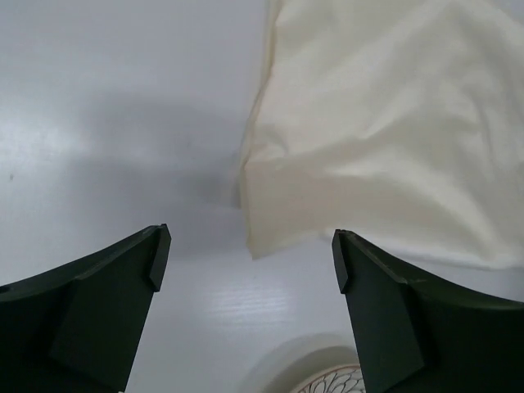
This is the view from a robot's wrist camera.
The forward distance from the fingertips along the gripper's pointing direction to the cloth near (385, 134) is 21.7 centimetres.
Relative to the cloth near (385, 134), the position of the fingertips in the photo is lower.
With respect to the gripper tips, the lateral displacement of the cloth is 14.9 centimetres right.
